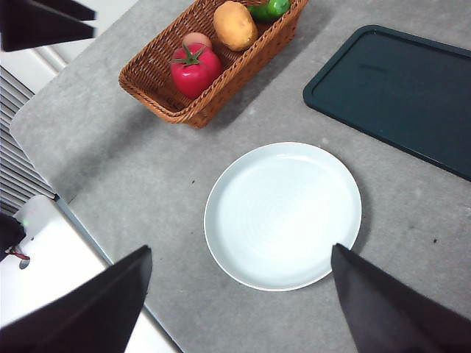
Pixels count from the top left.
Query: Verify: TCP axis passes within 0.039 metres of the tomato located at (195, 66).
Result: No
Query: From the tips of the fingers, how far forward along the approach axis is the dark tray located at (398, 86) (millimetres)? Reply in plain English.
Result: In the gripper's forward direction, the gap from the tips to the dark tray located at (398, 86) measures 336 millimetres.
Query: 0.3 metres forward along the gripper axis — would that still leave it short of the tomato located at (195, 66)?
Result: Yes
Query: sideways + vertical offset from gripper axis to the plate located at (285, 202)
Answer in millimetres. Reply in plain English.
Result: In the tool frame, pointing the fingers straight at the plate located at (285, 202) calls for a shift of 53 millimetres right and 104 millimetres down.
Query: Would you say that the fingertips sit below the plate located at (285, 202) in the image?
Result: Yes.
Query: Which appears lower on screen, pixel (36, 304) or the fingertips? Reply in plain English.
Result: In the photo, pixel (36, 304) appears lower than the fingertips.
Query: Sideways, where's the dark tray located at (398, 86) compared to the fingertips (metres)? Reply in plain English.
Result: The arm's lateral step to align the jaws with the dark tray located at (398, 86) is 0.201 metres right.
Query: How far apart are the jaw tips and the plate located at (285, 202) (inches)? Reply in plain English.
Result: Right now, the plate located at (285, 202) is 11.1 inches from the gripper tips.
